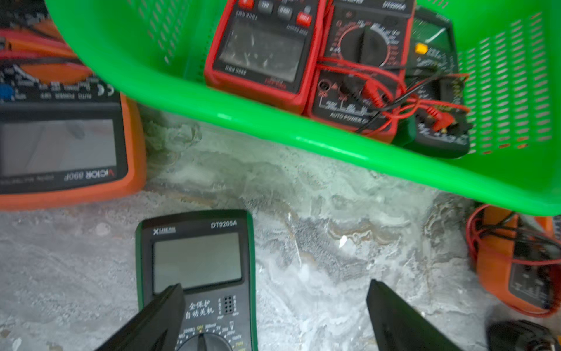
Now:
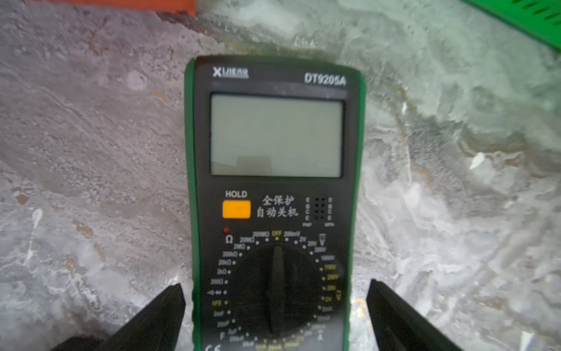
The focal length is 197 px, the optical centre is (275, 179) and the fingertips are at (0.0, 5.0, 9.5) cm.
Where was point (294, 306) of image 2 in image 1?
out of view
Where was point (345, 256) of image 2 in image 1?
[249, 333]
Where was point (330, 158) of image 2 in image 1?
[234, 266]
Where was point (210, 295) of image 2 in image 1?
out of view
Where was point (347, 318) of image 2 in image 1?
out of view
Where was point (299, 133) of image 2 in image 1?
[211, 256]
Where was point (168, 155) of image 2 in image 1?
[125, 277]
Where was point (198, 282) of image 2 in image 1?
out of view
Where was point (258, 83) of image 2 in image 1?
[182, 233]
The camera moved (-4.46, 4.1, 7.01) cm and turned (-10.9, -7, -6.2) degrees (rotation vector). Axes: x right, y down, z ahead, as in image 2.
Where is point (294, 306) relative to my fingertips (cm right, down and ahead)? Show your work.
In image 1: out of view, so can't triangulate
Depth ≈ 9.4 cm
Right of the camera ≈ 0.9 cm
Down from the camera ≈ 5.7 cm
Offset = (right, down, depth) − fingertips = (0.9, 5.7, 9.4) − (0.0, 5.0, 9.5) = (0.9, 0.7, -0.1) cm
Between the fingers? yes
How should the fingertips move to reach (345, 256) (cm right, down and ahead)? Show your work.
In image 1: (249, 333)
Lens distortion: small
Corrected for the turn = (249, 333) rotated by (10.9, 7, 6.2) degrees = (262, 277)
Disparity in x = 262 − 345 = -83 px
Pixels from centre = 262 − 275 = -13 px
Depth = (focal length × move right − pixels from centre × move ahead) / disparity = (197 × (-4.46) − (-13) × 7.01) / (-83) = (-878.62 − (-91.13)) / (-83) = -787.49 / (-83) = 9.5 cm
Right of the camera ≈ 3.4 cm
Down from the camera ≈ 3.5 cm
Offset = (right, down, depth) − fingertips = (3.4, 3.5, 9.5) − (0.0, 5.0, 9.5) = (3.4, -1.5, 0.0) cm
Between the fingers? maybe
